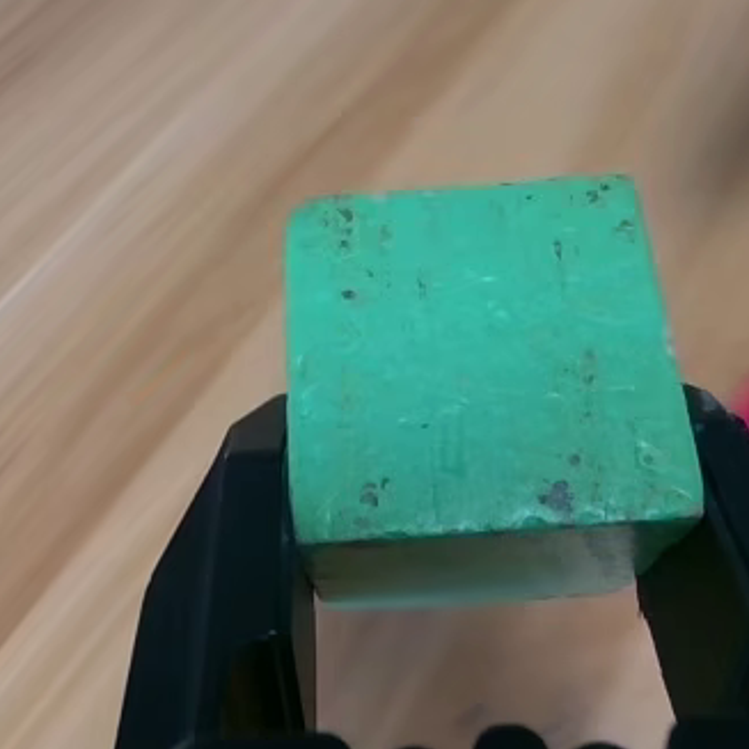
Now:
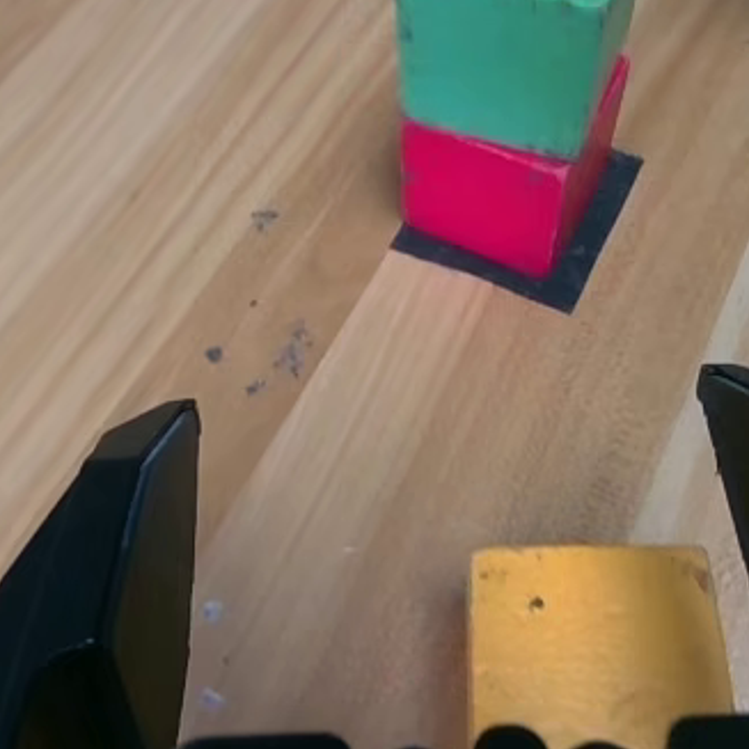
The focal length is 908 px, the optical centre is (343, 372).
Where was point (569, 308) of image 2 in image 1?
out of view
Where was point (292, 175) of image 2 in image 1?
hidden
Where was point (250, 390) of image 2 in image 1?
out of view
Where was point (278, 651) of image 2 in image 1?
out of view
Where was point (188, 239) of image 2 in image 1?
hidden
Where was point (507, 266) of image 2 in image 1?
out of view
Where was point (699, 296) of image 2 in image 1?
out of view
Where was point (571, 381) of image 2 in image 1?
out of view
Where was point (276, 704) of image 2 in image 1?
out of view
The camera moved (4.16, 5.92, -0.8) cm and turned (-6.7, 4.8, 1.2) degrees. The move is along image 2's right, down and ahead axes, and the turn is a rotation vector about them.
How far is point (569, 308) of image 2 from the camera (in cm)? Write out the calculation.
Match in image 1: out of view, so can't triangulate
Estimated depth ≈ 21.9 cm
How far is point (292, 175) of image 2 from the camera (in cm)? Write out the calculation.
Match in image 1: hidden, so can't triangulate
Estimated depth ≈ 24.7 cm
